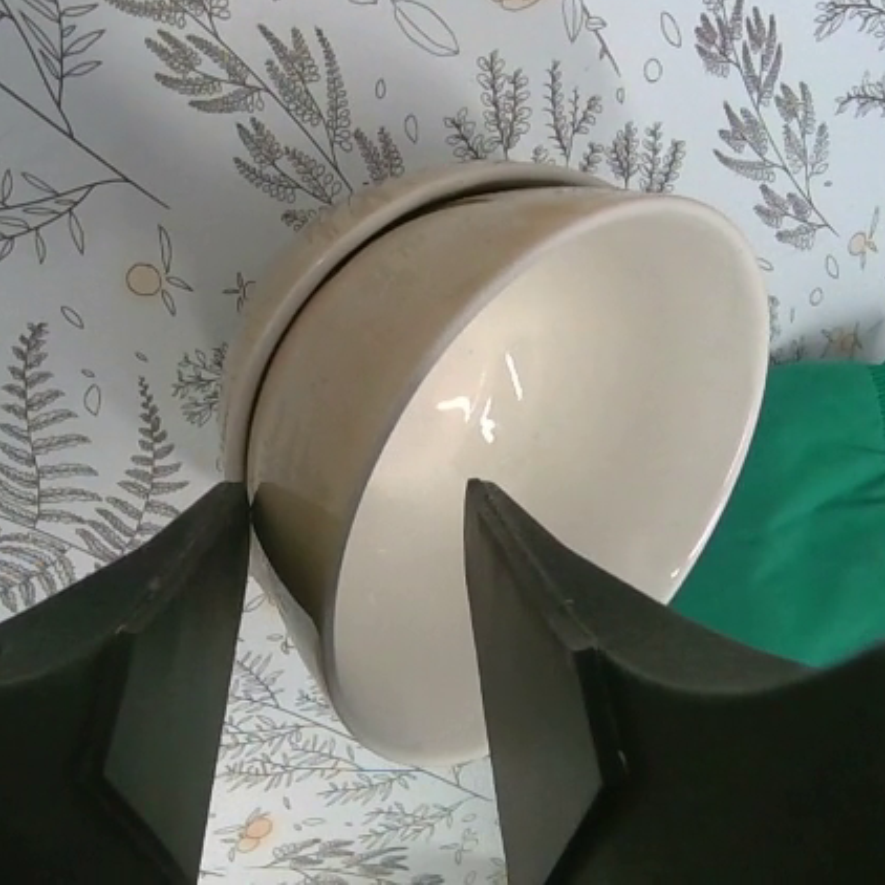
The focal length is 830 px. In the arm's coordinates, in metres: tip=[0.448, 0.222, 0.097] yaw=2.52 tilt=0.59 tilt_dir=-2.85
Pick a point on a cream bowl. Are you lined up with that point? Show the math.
Cream bowl: pixel (556, 344)
Going straight down, the gripper lands at: (245, 351)
Offset right in the image ≈ 0.063 m
Offset up in the image ≈ 0.010 m
Image right, in the arm's axes = (cos(yaw), sin(yaw)) = (cos(2.52), sin(2.52)) = (-0.813, 0.582)
Image up, in the arm's axes = (-sin(yaw), cos(yaw)) = (-0.582, -0.813)
Move = offset right · image right + offset up · image up = 0.063 · (-0.813, 0.582) + 0.010 · (-0.582, -0.813) = (-0.057, 0.029) m
New position = tip + move = (0.448, 0.222) + (-0.057, 0.029) = (0.391, 0.251) m
Distance to move = √((-0.057)² + 0.029²) = 0.064 m
Lined up (within 0.02 m)? 0.064 ≥ 0.02, so no
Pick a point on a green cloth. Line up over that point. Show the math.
Green cloth: pixel (873, 523)
Going straight down, the gripper lands at: (245, 351)
Offset right in the image ≈ 0.200 m
Offset up in the image ≈ -0.073 m
Image right, in the arm's axes = (cos(yaw), sin(yaw)) = (cos(2.52), sin(2.52)) = (-0.813, 0.582)
Image up, in the arm's axes = (-sin(yaw), cos(yaw)) = (-0.582, -0.813)
Move = offset right · image right + offset up · image up = 0.200 · (-0.813, 0.582) + (-0.073) · (-0.582, -0.813) = (-0.120, 0.176) m
New position = tip + move = (0.448, 0.222) + (-0.120, 0.176) = (0.328, 0.398) m
Distance to move = √((-0.120)² + 0.176²) = 0.213 m
Lined up before the move (within 0.02 m)? 0.213 ≥ 0.02, so no
